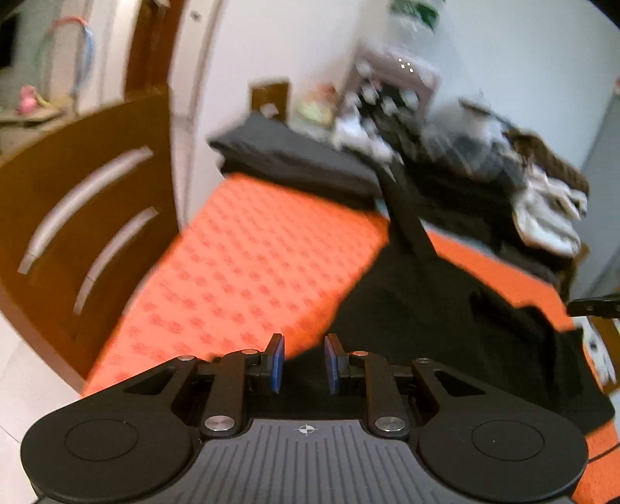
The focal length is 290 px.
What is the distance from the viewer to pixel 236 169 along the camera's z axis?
1.448ft

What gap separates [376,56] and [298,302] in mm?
826

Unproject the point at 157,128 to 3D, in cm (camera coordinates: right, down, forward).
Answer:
(-25.2, -23.3, 39.7)

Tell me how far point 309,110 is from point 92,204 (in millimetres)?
813

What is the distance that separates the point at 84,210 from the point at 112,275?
118 millimetres

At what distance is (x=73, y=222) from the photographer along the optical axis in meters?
0.27

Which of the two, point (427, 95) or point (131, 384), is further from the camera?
point (427, 95)

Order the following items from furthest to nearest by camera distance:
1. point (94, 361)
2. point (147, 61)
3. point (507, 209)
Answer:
point (147, 61) → point (507, 209) → point (94, 361)

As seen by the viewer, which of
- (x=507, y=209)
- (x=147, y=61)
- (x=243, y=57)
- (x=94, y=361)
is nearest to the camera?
(x=94, y=361)

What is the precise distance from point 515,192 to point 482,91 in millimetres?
662

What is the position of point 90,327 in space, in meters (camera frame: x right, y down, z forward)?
(-0.283, 0.078, 0.291)

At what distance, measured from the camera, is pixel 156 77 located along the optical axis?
8.264 ft

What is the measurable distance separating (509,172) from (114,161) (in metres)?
0.68

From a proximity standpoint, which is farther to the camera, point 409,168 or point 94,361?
point 409,168

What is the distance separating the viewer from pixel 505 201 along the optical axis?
46.5 cm

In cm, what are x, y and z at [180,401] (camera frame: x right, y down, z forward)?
(-3.5, 3.7, 6.8)

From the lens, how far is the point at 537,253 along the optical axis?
20.44 inches

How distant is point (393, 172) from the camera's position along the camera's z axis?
22.97 inches

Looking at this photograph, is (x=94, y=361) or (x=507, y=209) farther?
(x=507, y=209)

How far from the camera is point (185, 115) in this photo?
9.486ft

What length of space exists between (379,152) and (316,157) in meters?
0.36

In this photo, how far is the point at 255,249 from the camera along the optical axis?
1.044ft

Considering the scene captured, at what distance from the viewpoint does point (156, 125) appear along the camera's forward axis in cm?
39.1
